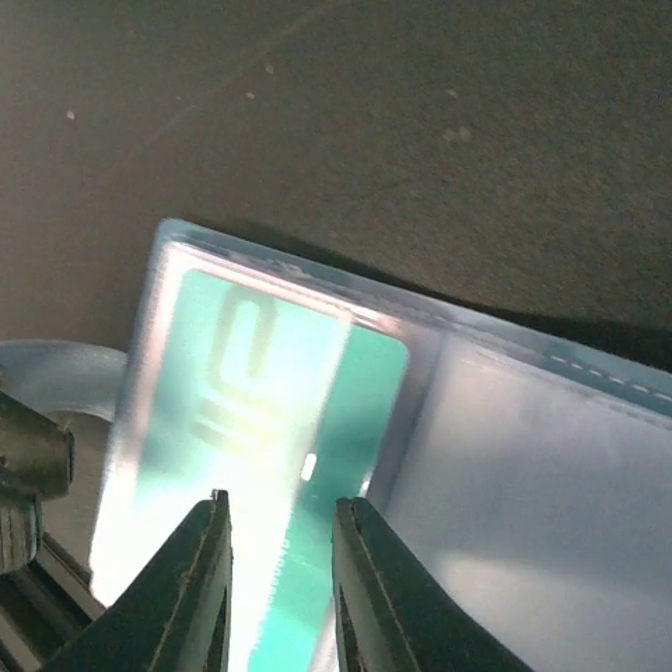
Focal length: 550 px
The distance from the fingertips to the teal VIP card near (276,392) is 3 cm.
